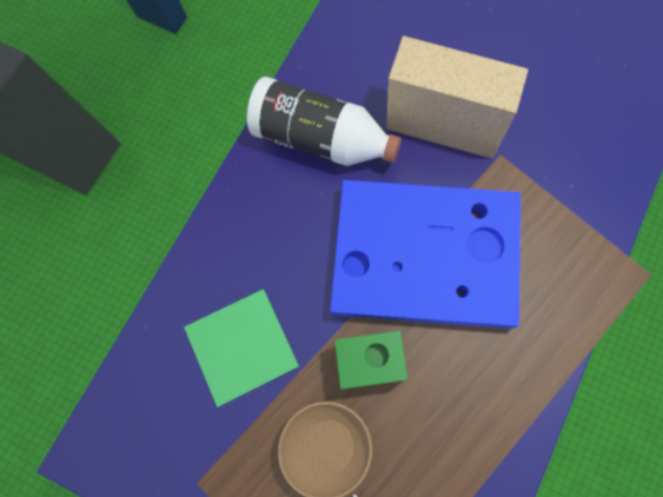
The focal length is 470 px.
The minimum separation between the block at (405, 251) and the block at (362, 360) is 18 mm.
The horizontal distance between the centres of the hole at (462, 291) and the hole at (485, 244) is 62 mm.
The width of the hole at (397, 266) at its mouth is 13 mm.
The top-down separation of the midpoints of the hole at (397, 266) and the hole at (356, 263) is 47 mm.
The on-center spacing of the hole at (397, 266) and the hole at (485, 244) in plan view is 105 mm.
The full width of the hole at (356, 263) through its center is 32 mm.
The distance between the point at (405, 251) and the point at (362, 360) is 136 mm.
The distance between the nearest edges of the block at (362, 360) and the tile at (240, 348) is 49 mm.
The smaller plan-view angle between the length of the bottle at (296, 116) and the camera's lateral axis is 21 deg.
